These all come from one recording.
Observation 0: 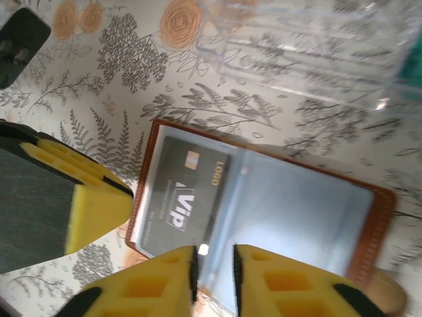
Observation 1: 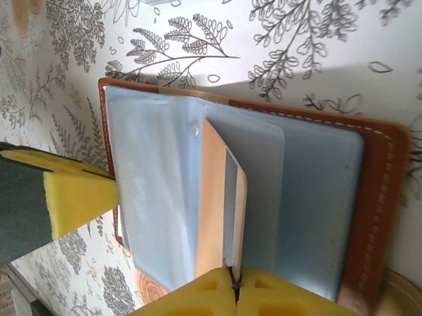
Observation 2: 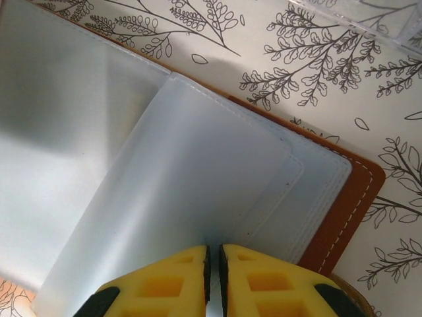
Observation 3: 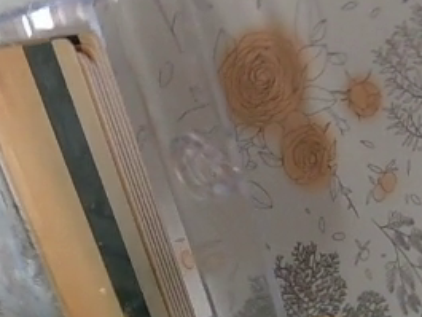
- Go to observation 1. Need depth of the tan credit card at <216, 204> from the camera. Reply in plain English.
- 11.1 centimeters, roughly.
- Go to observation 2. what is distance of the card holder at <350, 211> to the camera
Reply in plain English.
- The depth is 8.8 centimeters.
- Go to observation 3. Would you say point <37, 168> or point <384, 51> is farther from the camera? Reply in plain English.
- Point <384, 51> is the more distant one.
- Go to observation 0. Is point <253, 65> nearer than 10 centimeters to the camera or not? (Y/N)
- N
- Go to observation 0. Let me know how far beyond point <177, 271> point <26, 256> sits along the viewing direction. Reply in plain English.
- Point <26, 256> is 4.1 centimeters farther back.
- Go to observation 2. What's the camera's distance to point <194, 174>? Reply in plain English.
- Estimated at 8.9 centimeters.
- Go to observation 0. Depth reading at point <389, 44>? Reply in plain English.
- Close to 12.8 centimeters.
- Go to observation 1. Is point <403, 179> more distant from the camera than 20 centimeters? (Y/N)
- N
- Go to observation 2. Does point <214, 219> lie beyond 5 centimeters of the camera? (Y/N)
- Y
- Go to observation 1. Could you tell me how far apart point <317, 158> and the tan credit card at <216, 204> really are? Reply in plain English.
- Around 4.0 centimeters.
